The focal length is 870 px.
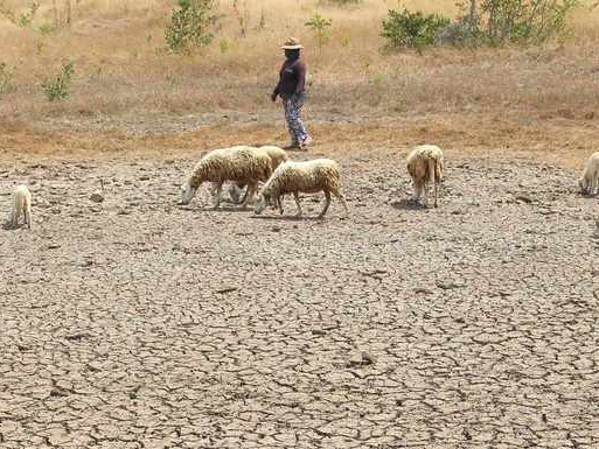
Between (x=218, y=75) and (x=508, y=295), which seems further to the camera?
(x=218, y=75)

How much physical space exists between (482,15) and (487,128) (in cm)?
1170

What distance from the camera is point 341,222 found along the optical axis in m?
10.5

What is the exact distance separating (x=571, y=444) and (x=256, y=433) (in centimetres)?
175

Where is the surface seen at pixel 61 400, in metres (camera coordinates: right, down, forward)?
(-1.50, 1.11, 5.46)

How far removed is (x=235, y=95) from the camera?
20.9 m

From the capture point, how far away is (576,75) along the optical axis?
21.3 metres

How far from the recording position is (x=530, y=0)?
27364 millimetres

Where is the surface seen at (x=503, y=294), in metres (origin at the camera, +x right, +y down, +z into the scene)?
(1.70, 0.58, 7.36)

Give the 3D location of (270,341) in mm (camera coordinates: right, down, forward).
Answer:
(-214, 854, 6391)

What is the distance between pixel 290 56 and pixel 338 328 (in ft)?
32.3

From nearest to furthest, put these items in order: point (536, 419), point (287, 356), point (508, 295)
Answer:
1. point (536, 419)
2. point (287, 356)
3. point (508, 295)

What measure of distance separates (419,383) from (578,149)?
10.5m

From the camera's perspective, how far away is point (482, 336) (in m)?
6.42

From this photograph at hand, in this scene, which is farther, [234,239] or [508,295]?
[234,239]

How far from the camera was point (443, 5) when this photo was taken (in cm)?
2989

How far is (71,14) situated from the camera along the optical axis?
3169 cm

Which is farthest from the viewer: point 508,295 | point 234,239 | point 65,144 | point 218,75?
point 218,75

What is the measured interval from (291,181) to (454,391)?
17.7 ft

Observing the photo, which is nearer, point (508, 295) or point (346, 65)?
point (508, 295)

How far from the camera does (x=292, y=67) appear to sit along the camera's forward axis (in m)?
15.6

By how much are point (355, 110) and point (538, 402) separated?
14.4m

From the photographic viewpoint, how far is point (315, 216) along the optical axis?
1089 cm
